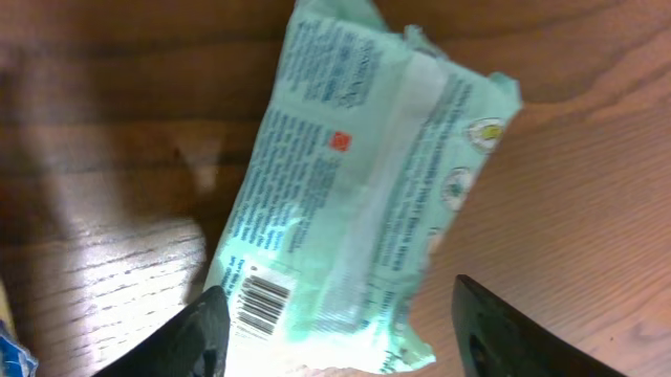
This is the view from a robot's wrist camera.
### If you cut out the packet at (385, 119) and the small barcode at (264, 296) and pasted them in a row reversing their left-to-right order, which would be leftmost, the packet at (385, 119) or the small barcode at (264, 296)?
The packet

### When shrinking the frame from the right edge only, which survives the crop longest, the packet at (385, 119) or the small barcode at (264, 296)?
The small barcode

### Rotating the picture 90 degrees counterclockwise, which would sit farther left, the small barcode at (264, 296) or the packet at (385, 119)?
The packet

